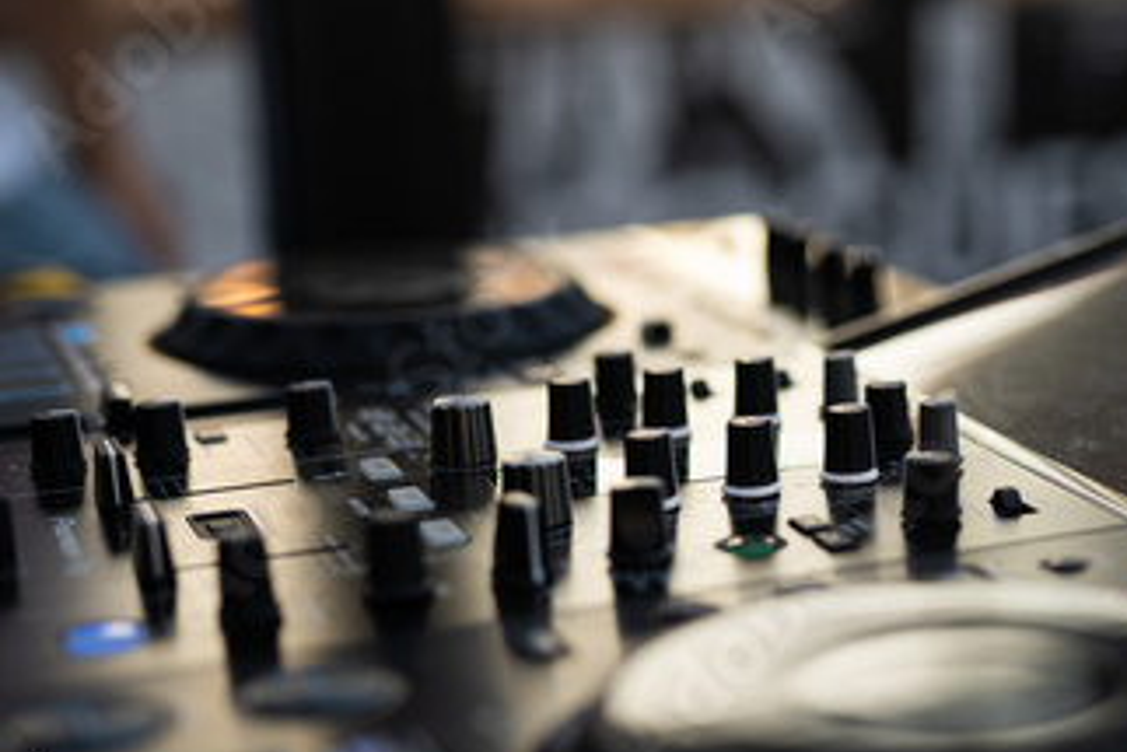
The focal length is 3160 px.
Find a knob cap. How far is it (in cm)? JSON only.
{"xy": [246, 592], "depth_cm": 61.7}
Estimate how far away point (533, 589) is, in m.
0.638
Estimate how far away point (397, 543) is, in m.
0.632
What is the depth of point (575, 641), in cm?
61.1
